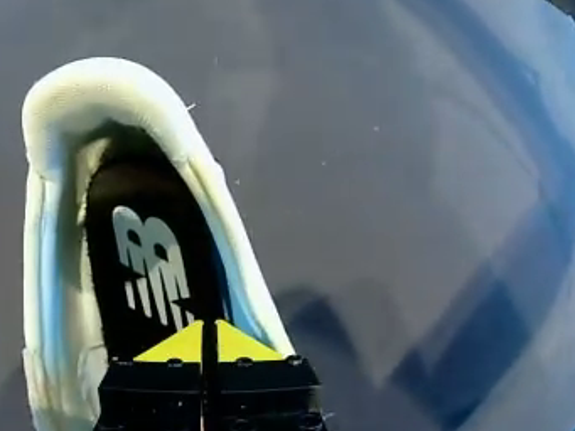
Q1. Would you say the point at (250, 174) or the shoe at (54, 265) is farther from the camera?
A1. the point at (250, 174)

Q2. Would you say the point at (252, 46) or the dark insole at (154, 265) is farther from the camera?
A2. the point at (252, 46)

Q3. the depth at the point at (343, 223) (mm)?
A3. 219 millimeters

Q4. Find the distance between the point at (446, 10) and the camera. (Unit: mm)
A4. 303 millimeters

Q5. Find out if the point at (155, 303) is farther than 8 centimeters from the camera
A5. yes

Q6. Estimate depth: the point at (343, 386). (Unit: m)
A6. 0.201 meters

